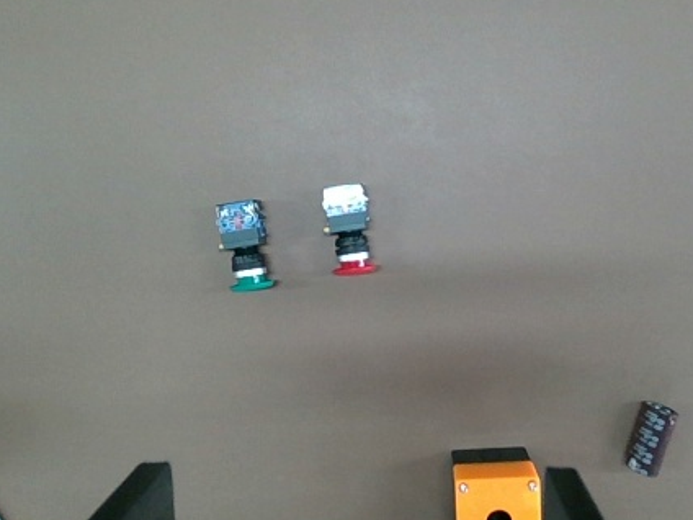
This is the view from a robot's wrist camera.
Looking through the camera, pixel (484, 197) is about 55.7 centimeters away.
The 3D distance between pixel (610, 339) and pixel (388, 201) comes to 23.9 centimeters.
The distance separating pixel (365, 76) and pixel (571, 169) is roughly 20.0 centimeters.
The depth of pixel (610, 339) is 56.0 centimeters.
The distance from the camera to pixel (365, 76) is 55.4 centimeters.
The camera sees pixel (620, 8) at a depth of 52.4 centimeters.
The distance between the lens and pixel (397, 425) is 59.1 centimeters.
